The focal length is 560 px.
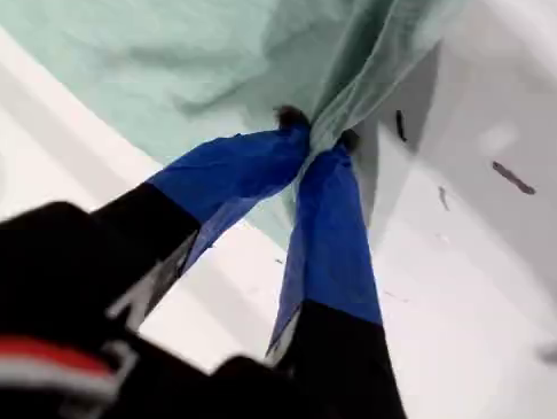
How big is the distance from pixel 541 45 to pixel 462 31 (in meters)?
0.025

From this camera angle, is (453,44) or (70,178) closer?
(453,44)

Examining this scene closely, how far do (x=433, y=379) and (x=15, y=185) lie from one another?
0.296 metres

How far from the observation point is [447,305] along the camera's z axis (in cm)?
23.3

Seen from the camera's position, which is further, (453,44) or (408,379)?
(408,379)

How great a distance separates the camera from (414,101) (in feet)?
0.657

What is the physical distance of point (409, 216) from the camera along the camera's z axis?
222mm

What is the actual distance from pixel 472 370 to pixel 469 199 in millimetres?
82

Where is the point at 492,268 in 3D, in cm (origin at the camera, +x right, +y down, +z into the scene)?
(8.2, 2.2, 21.4)

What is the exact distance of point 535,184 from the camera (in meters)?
0.189

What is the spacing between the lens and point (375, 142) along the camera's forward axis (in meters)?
0.216

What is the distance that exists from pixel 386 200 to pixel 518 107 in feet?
0.208

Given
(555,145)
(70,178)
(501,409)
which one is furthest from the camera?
(70,178)

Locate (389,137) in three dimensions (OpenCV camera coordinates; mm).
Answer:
(42, -28, 212)

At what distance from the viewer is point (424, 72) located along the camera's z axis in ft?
0.634

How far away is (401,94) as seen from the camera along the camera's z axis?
201mm

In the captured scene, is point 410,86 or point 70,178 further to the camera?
point 70,178

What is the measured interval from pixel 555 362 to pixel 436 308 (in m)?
0.049

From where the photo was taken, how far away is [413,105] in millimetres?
201

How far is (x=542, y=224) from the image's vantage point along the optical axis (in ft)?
0.636

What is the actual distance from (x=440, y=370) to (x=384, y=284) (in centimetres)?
4.7

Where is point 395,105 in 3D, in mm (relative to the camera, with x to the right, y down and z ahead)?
(43, -39, 204)

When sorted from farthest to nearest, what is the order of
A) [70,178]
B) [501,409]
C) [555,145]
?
[70,178], [501,409], [555,145]
